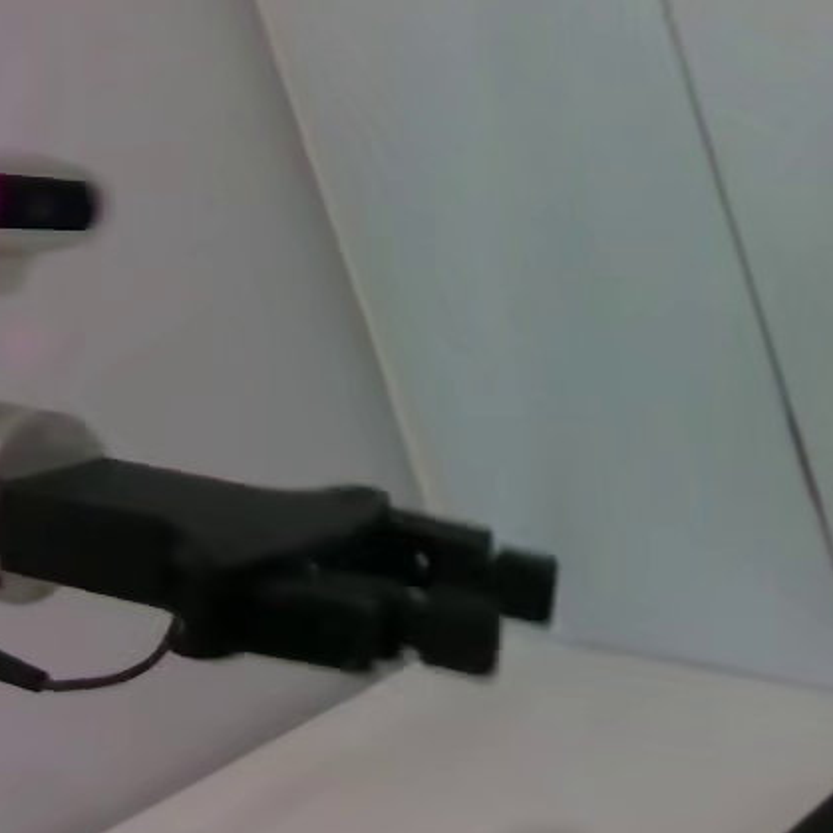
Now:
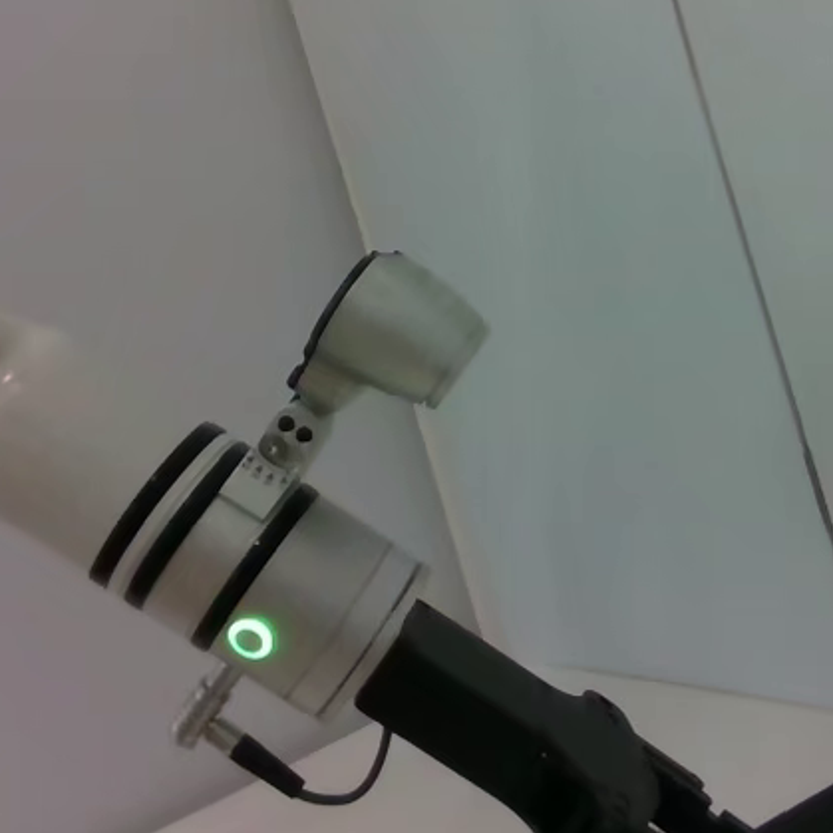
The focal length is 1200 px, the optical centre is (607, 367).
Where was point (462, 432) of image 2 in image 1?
[427, 391]
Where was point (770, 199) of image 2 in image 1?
[746, 145]
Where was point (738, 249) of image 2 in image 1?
[712, 199]
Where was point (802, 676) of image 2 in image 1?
[787, 651]
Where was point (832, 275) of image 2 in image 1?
[814, 228]
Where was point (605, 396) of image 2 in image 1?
[574, 356]
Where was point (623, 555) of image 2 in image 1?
[597, 522]
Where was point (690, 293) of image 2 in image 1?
[662, 246]
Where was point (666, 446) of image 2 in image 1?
[640, 409]
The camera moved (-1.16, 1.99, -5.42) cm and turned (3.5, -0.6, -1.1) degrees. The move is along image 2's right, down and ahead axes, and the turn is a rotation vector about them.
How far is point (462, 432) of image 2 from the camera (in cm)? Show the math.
Same point in image 1: (427, 391)
Lens distortion: small
Corrected for the turn = (427, 391) rotated by (-3.5, 0.6, 1.1) degrees = (438, 461)
Parallax in y = 461 − 432 = 29 px
Pixels from centre = 461 − 367 = 94 px
Depth = (focal length × move down − pixels from centre × move ahead) / parallax = (1200 × 1.99 − 94 × (-5.42)) / 29 = (2388 − (-509.48)) / 29 = 2897.48 / 29 = 99.9 cm
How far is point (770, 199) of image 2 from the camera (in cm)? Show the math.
Same point in image 1: (746, 145)
Lens distortion: small
Corrected for the turn = (746, 145) rotated by (-3.5, 0.6, 1.1) degrees = (761, 223)
Parallax in y = 223 − 199 = 24 px
Pixels from centre = 223 − 367 = -144 px
Depth = (focal length × move down − pixels from centre × move ahead) / parallax = (1200 × 1.99 − (-144) × (-5.42)) / 24 = (2388 − 780.48) / 24 = 1607.52 / 24 = 67.0 cm
